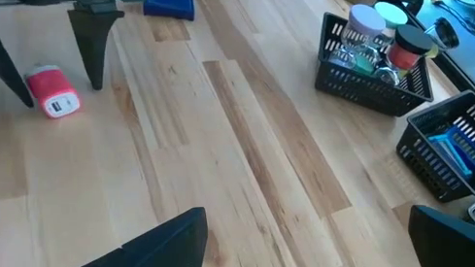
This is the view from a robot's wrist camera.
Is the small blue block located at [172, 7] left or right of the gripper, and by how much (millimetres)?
left 156mm
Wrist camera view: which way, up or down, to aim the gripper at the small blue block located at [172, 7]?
up
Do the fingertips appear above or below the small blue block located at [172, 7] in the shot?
below
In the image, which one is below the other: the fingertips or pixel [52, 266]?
pixel [52, 266]
